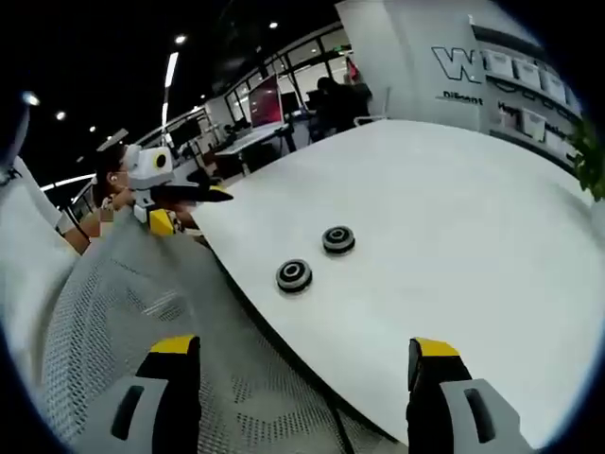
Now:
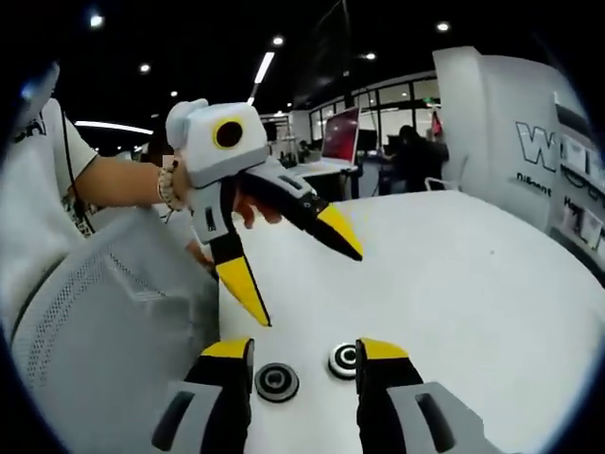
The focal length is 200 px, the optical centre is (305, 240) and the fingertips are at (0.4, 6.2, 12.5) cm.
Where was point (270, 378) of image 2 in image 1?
[288, 271]
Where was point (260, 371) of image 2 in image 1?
[277, 271]
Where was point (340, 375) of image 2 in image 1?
[336, 250]
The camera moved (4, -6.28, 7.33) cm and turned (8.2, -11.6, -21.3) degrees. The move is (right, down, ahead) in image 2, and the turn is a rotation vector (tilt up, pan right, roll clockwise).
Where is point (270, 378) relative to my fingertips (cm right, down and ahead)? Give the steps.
In image 1: (288, 271)
Lens distortion: too large to triangulate
Depth ≈ 15.5 cm
Right of the camera ≈ -3.2 cm
Down from the camera ≈ 13.1 cm
From the fingertips = (right, down, depth) - fingertips = (-3.2, 13.1, 15.5) - (0.4, 6.2, 12.5) = (-3.6, 6.9, 3.0) cm
Would the fingertips close on that exact spot? no
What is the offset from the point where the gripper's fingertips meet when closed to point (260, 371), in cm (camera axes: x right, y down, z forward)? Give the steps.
In image 1: (277, 271)
Lens distortion: too large to triangulate
Depth ≈ 16.4 cm
Right of the camera ≈ -4.4 cm
Down from the camera ≈ 13.0 cm
From the fingertips = (right, down, depth) - fingertips = (-4.4, 13.0, 16.4) - (0.4, 6.2, 12.5) = (-4.8, 6.8, 3.9) cm
Would the fingertips close on that exact spot? no
